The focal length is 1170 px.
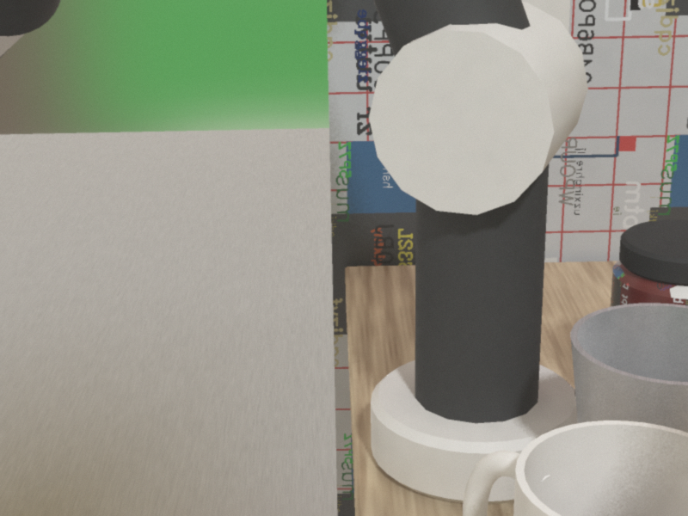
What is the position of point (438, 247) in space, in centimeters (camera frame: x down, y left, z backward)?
(-0.5, -4.6, -56.7)

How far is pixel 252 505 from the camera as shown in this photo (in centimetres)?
221.9

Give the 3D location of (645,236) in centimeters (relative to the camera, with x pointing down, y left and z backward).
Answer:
(-1.1, -16.0, -62.3)

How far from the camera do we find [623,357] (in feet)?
1.822

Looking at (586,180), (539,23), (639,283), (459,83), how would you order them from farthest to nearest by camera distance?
(586,180)
(639,283)
(539,23)
(459,83)

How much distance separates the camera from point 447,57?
516 millimetres

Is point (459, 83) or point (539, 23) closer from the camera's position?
point (459, 83)

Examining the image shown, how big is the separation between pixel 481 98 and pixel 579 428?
0.158m

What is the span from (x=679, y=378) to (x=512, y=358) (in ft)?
0.264

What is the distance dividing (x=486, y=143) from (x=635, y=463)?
15.8cm

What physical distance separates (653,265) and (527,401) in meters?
0.095

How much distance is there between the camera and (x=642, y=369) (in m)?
0.559

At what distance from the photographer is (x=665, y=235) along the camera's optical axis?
62.5 centimetres

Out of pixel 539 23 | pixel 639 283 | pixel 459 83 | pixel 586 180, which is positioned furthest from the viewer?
pixel 586 180

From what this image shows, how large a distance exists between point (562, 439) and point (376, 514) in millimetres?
163

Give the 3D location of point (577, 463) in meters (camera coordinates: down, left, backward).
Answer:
(0.079, -0.089, -0.446)

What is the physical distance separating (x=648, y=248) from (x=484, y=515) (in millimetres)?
200

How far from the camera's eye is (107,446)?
7.996ft

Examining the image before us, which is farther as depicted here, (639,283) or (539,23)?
(639,283)

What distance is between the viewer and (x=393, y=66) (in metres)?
0.526

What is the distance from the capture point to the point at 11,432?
8.211 ft

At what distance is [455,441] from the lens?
57.4 cm
